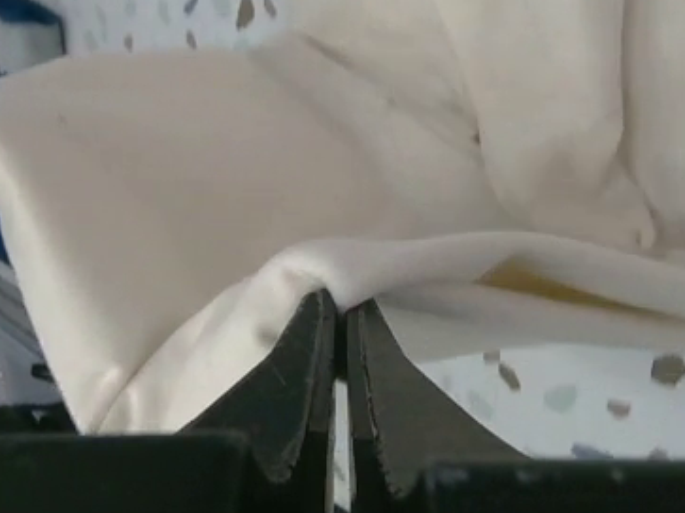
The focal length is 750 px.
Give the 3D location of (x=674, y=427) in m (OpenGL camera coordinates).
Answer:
(0.130, -0.066, -0.290)

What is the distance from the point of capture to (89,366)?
0.190 meters

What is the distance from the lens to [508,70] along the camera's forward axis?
272 millimetres

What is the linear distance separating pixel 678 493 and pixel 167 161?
0.217 metres

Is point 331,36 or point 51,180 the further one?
point 331,36

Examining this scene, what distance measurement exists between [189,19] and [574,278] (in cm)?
29.9

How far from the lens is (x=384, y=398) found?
91 millimetres

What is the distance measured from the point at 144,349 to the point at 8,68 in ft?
1.395

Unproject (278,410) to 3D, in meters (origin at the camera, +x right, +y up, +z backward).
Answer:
(-0.007, -0.018, -0.088)

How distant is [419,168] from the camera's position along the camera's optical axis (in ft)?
0.962

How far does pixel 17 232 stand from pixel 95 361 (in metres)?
0.043

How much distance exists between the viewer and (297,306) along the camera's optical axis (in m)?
0.147

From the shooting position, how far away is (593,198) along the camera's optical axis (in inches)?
10.52

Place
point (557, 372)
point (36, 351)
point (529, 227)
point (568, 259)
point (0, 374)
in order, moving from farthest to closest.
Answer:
point (0, 374) → point (36, 351) → point (557, 372) → point (529, 227) → point (568, 259)

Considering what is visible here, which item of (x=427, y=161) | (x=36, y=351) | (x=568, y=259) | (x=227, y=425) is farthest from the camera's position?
(x=36, y=351)

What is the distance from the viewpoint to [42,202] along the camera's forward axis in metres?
0.201

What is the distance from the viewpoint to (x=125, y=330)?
0.623 feet

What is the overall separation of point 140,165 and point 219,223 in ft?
0.101

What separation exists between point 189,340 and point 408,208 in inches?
4.73

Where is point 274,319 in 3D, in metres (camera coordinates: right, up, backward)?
(-0.014, -0.013, -0.152)

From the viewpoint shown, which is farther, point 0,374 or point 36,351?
point 0,374

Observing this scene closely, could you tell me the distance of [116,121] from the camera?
9.28 inches

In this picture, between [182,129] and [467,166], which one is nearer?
[182,129]
